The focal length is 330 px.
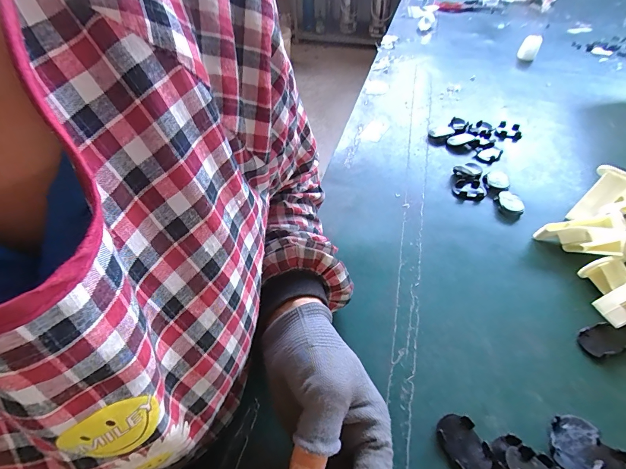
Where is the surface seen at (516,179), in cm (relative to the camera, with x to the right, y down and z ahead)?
(30.3, -8.1, 49.6)

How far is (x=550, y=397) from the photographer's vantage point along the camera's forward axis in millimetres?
287

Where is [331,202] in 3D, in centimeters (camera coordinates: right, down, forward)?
(2.5, -4.4, 45.9)

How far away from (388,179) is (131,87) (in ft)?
1.31

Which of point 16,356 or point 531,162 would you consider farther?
point 531,162

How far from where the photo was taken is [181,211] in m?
0.16

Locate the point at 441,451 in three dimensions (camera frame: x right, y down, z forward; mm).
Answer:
(100, 169, 259)

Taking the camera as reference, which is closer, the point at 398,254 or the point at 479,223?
the point at 398,254

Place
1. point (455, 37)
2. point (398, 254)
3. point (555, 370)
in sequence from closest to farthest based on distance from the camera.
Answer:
point (555, 370) < point (398, 254) < point (455, 37)

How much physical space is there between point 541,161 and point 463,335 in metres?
0.36

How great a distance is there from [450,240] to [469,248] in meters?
0.02

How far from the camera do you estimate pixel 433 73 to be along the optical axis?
76.3cm

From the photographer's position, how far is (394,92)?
2.254 feet

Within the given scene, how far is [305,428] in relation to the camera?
195mm

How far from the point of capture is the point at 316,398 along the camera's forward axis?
19.4cm

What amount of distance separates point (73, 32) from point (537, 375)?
0.40m

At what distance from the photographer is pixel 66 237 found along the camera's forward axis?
13.5 cm

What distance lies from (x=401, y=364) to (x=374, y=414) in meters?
0.10

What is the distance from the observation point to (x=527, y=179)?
49.6cm

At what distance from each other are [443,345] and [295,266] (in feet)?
0.54

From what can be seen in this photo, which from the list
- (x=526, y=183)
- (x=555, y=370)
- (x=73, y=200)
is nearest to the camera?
(x=73, y=200)

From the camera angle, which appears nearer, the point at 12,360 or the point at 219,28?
the point at 12,360

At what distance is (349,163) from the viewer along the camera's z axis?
521 millimetres
